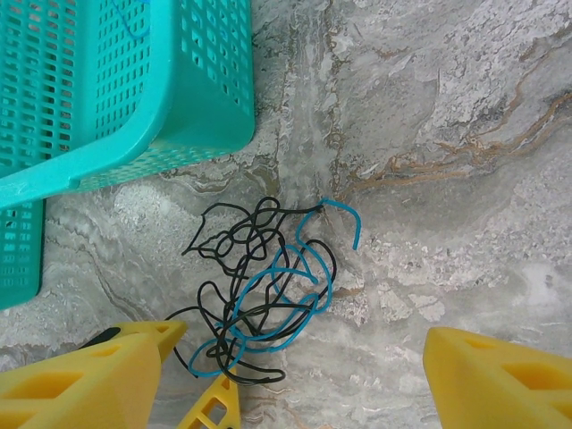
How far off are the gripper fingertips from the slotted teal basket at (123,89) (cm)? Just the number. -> 29.5
